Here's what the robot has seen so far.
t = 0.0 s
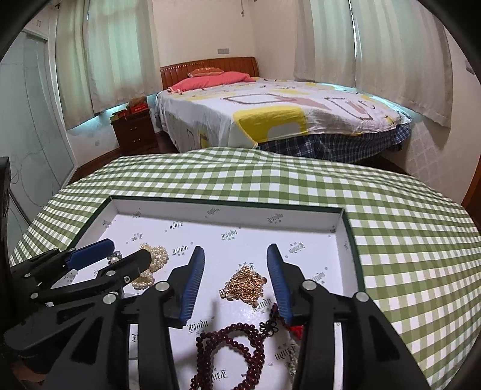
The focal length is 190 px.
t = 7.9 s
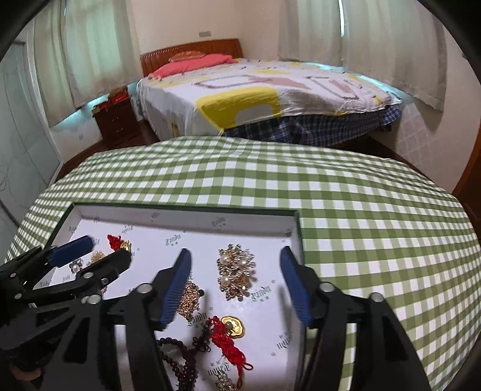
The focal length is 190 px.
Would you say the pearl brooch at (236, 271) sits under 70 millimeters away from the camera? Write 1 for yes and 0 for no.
0
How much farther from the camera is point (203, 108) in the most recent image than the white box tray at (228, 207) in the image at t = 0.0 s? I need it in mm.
148 millimeters
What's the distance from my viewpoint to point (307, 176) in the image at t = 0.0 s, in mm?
around 277 millimeters
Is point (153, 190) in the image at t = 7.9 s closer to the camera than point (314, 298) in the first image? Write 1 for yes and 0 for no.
0
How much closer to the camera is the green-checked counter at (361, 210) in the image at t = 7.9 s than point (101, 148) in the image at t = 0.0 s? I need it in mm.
1682 millimeters
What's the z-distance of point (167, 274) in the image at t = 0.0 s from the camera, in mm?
around 177 millimeters
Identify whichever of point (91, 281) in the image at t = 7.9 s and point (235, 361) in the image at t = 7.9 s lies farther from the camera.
point (235, 361) in the image at t = 7.9 s
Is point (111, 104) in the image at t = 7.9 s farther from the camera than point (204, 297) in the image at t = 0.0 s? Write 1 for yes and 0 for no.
1
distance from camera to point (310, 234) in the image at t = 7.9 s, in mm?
around 182 millimeters
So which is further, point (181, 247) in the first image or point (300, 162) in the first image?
point (300, 162) in the first image
